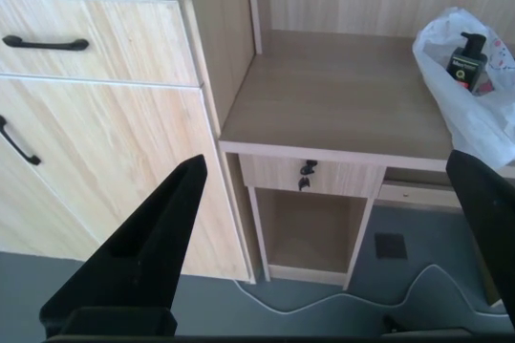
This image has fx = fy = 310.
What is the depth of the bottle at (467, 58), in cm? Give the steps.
True span ≈ 5.9 cm
Edges: (453, 52), (483, 66)
Span in the image = √((483 - 453)² + (66 - 52)²) = 33 px
Depth = focal length × true span / span in the image = 310 × 5.9 / 33 = 55.4 cm
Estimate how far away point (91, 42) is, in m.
0.420
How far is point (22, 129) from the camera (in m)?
0.552
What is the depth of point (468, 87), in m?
0.588
